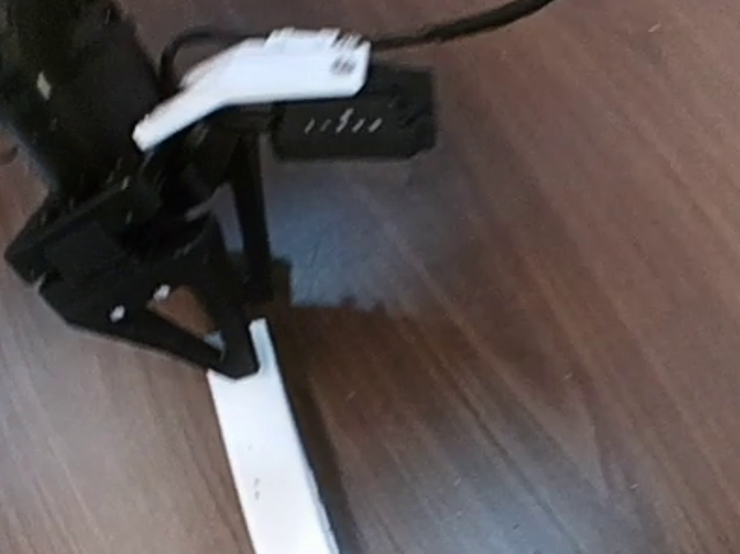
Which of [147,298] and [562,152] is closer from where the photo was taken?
[147,298]

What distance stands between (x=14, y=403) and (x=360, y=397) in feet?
0.567

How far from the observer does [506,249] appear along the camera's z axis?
0.307 m

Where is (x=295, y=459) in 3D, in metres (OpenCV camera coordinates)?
(-0.030, 0.071, 0.241)

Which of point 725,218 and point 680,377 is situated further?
point 725,218

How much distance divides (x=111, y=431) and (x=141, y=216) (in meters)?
0.135

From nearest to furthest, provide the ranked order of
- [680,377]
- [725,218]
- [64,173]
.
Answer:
[64,173] → [680,377] → [725,218]

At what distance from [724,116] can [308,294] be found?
27.8cm

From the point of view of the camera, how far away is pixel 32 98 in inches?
6.89

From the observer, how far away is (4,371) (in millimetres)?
284

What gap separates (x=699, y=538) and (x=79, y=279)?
277mm

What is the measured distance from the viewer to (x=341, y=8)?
382mm

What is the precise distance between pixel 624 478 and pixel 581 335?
0.230 ft

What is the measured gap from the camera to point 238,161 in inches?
9.76

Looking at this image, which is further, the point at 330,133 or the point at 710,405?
the point at 710,405

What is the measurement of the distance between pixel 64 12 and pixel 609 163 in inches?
10.95

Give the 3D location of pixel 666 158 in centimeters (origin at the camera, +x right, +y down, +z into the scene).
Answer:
(16.8, -7.1, 33.4)

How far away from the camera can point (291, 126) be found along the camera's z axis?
19.4 centimetres

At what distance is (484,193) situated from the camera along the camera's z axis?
12.66 inches

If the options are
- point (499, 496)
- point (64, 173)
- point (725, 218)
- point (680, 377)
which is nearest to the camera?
point (64, 173)

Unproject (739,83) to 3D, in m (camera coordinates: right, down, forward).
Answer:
(0.243, -0.136, 0.364)

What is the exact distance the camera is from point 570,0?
0.390 m

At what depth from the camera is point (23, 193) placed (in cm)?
32.9
